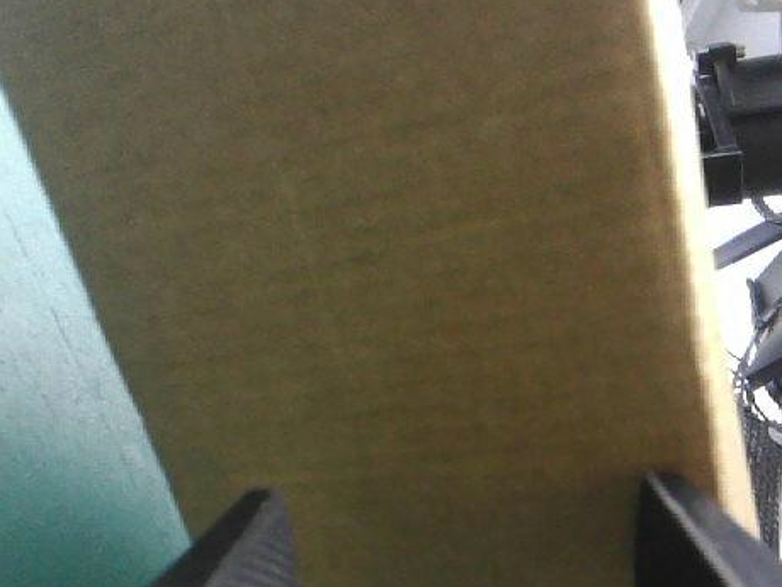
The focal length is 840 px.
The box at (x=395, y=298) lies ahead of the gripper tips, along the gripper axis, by 0.6 in.
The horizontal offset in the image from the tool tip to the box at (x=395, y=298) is 0.4 in left.
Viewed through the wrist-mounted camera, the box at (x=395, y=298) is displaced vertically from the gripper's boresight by 1.3 in up.
